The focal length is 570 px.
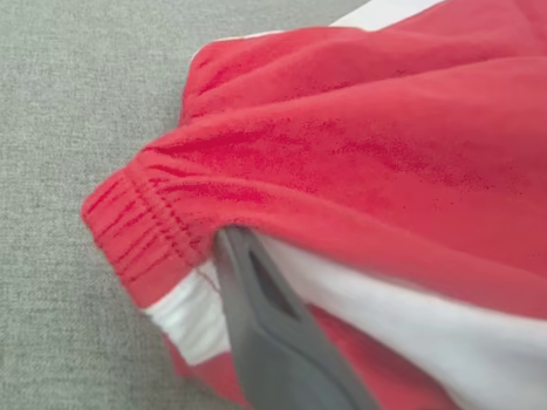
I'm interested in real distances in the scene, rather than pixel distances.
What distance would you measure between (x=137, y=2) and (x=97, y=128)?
124 mm

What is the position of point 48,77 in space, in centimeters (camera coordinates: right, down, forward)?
(-9.2, -5.5, 22.9)

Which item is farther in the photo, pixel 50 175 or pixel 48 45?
pixel 48 45

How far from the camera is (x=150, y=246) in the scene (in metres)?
0.115

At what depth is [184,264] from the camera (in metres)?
0.117

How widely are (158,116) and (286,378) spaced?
16.5cm

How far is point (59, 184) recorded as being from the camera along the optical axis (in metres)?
0.188

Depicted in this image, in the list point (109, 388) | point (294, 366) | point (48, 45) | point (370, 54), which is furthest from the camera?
point (48, 45)

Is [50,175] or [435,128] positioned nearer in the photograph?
[435,128]

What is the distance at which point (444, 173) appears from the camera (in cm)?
15.8

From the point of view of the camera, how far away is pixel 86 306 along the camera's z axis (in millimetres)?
160

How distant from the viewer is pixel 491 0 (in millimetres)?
253

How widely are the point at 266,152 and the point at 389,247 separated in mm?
35

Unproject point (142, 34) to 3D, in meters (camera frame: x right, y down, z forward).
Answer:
(-0.062, -0.083, 0.277)

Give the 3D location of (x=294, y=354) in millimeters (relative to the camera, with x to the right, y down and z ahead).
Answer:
(3, 21, 84)

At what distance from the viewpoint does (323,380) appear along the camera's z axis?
0.080 metres

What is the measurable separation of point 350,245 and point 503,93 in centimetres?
6.7

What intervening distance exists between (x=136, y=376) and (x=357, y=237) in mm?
70

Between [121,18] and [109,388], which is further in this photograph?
[121,18]

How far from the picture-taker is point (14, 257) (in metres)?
0.163

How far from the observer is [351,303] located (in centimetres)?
12.8

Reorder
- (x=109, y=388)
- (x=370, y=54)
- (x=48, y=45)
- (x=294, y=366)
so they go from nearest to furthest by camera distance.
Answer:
(x=294, y=366) < (x=109, y=388) < (x=370, y=54) < (x=48, y=45)
